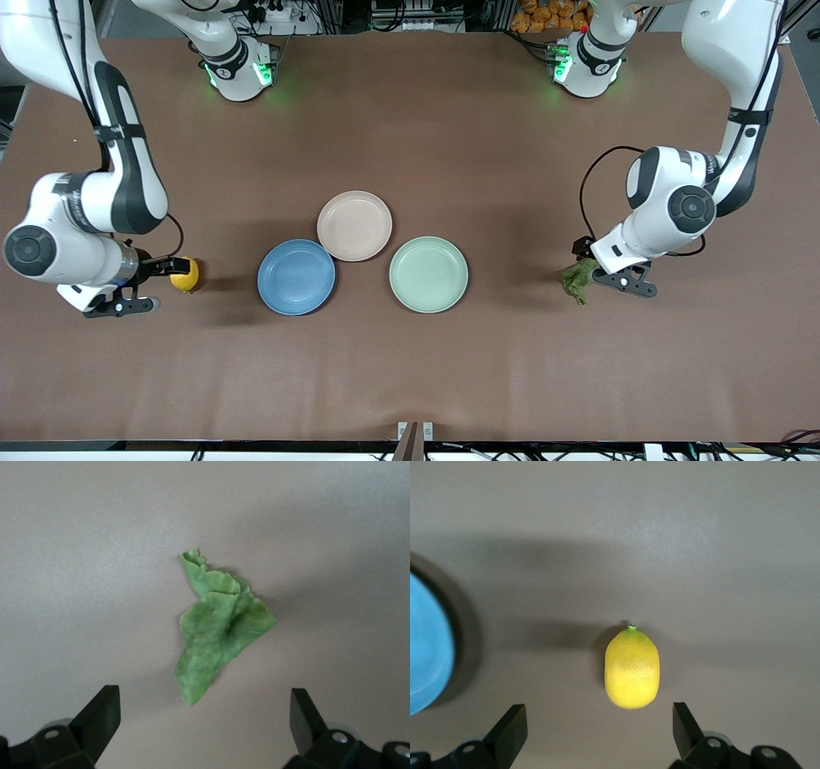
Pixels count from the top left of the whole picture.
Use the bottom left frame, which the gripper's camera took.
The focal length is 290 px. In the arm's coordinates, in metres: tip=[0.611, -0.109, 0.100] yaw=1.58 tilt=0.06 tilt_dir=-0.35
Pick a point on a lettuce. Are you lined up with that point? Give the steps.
Lettuce: pixel (219, 626)
Spot straight below the gripper: (213, 652)
Offset right in the image ≈ 0.005 m
Offset up in the image ≈ 0.022 m
Image right, in the arm's axes = (cos(yaw), sin(yaw)) = (cos(1.58), sin(1.58)) = (-0.009, 1.000)
Image up, in the arm's axes = (-sin(yaw), cos(yaw)) = (-1.000, -0.009)
Move = offset right × image right + offset up × image up = 0.005 × (-0.009, 1.000) + 0.022 × (-1.000, -0.009) = (-0.022, 0.005) m
Goal = tip + move = (0.611, -0.109) + (-0.022, 0.005) = (0.589, -0.104) m
Distance to move = √((-0.022)² + 0.005²) = 0.023 m
Lined up (within 0.02 m)? 0.023 ≥ 0.02, so no
